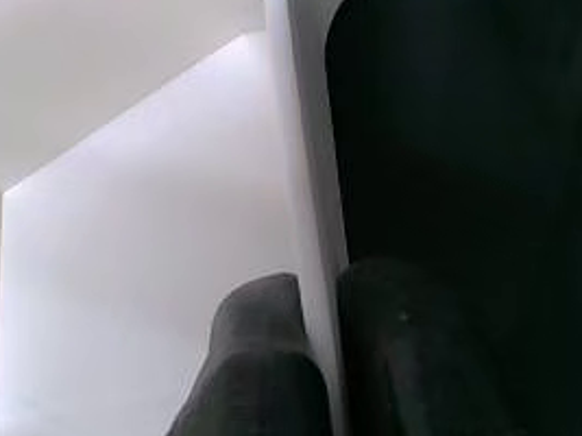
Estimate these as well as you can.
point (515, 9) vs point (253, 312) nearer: point (253, 312)
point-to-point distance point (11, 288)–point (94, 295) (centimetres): 1.5
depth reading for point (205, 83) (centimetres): 13.2
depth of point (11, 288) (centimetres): 13.5
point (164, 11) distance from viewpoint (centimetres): 12.7
